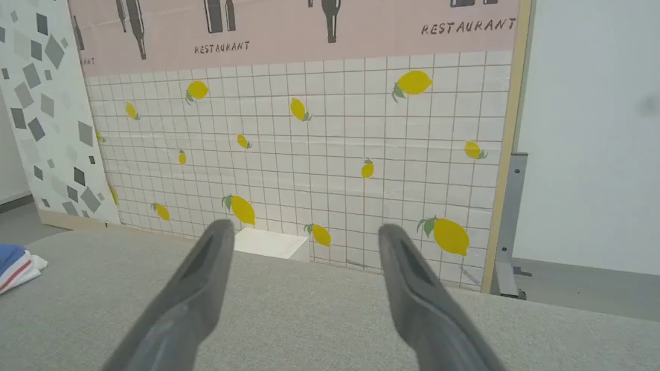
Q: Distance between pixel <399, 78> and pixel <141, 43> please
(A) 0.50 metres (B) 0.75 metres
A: (B)
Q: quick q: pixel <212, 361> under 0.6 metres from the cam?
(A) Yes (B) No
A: (A)
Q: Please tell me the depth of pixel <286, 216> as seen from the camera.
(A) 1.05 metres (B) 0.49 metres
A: (A)
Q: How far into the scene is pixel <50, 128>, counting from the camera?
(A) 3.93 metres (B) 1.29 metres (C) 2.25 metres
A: (B)
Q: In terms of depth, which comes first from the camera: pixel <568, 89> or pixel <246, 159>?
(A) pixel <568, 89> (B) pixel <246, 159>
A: (A)
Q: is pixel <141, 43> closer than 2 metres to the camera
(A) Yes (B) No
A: (A)
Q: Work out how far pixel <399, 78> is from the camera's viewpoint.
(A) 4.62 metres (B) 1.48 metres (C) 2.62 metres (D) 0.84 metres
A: (D)
